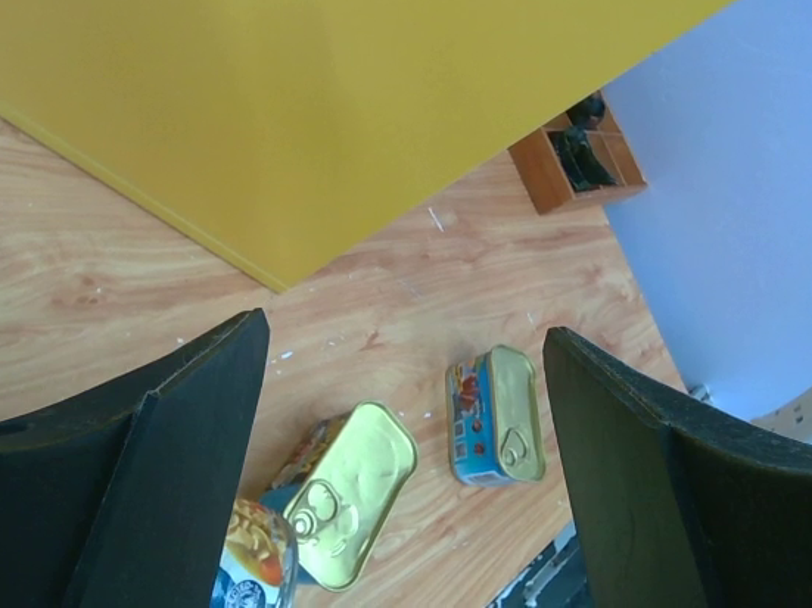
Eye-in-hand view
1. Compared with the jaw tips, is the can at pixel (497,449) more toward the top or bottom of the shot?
Bottom.
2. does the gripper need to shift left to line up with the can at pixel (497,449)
Nope.
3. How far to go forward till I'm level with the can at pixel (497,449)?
7.6cm.
